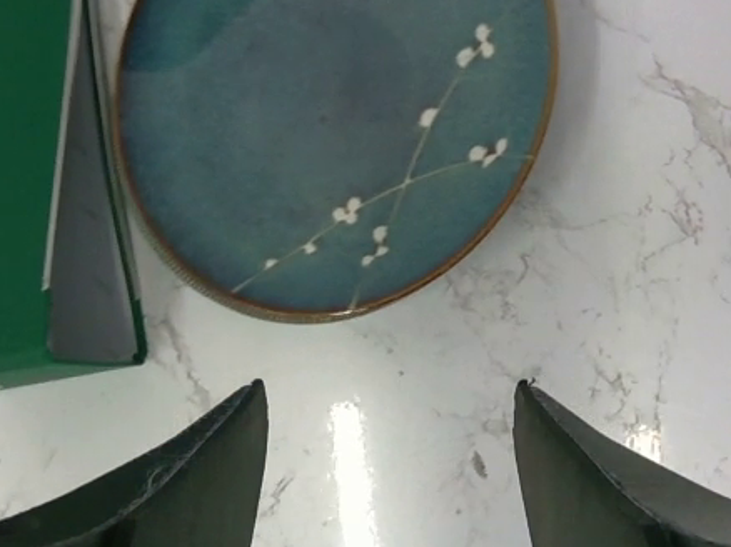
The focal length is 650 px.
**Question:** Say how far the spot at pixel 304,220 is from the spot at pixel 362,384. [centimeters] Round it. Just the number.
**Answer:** 8

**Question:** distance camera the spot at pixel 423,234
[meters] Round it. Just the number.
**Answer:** 0.28

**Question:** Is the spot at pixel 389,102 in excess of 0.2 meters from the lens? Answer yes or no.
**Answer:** yes

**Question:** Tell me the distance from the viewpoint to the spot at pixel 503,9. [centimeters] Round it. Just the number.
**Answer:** 28

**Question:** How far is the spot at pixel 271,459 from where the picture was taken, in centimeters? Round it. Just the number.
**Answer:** 33

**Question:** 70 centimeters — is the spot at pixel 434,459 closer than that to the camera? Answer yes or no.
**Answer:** yes

